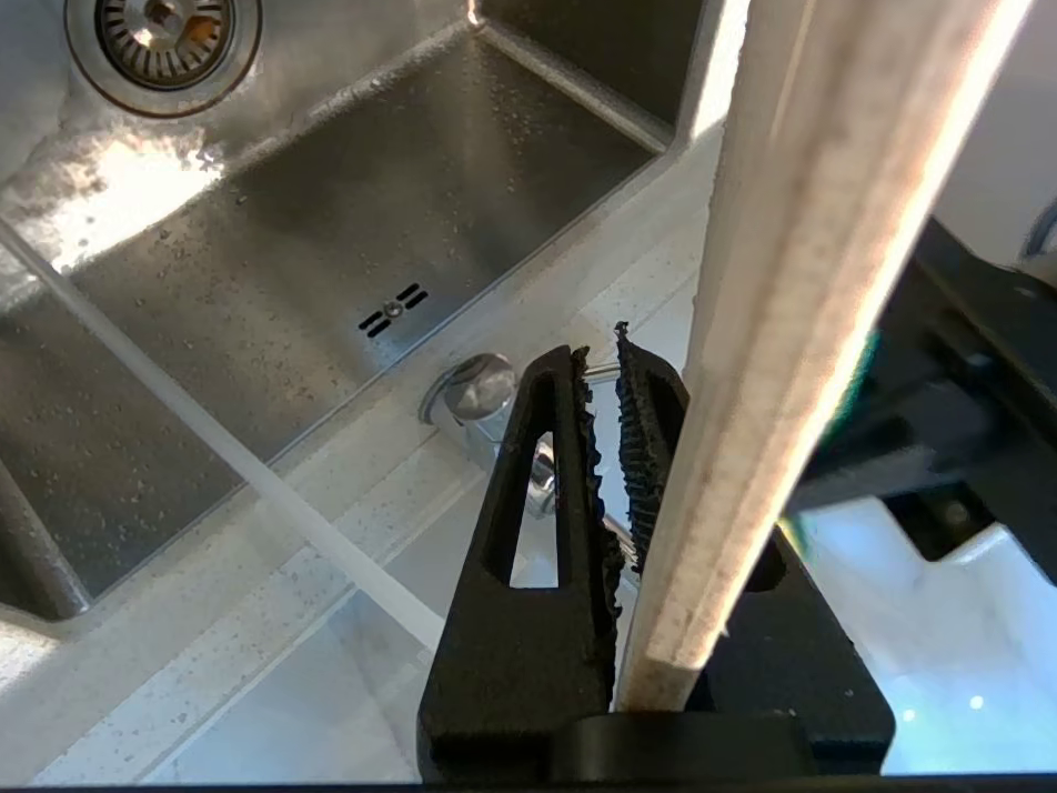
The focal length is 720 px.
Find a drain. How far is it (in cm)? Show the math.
Location: (160, 44)
Endpoints: (73, 54), (253, 54)
Size in the image = 253 − 73 = 180 px
Actual size ≈ 10.7 cm
Depth = focal length × actual size / size in the image = 720 × 10.7 / 180 = 42.8 cm
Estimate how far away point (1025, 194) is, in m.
0.569
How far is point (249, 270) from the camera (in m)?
0.477
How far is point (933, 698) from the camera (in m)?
0.490
